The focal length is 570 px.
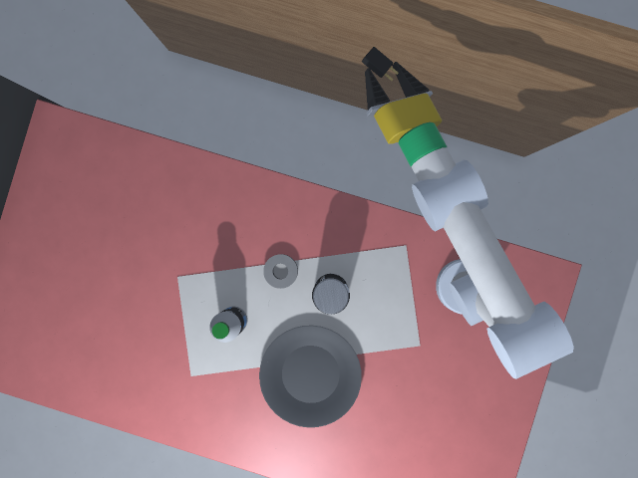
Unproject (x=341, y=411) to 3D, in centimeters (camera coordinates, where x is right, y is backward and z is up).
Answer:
(4.5, -115.3, -35.0)

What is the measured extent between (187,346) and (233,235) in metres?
0.248

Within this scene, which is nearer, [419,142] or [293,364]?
[419,142]

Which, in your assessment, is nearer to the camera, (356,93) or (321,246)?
(321,246)

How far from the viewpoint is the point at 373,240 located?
1176 mm

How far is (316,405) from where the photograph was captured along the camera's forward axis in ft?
3.834

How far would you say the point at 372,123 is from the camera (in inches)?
73.06

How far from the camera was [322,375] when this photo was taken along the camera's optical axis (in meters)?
1.171

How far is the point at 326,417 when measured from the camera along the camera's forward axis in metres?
1.156

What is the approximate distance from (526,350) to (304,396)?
0.513m

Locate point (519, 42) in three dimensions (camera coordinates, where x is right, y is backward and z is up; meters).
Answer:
(0.361, -1.025, 0.354)

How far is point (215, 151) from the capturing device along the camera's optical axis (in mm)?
1868

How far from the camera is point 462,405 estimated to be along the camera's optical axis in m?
1.170

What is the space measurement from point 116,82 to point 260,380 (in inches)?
47.74

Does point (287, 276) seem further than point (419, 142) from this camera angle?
Yes

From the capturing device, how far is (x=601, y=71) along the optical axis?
3.416 ft

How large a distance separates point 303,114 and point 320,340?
3.053 feet
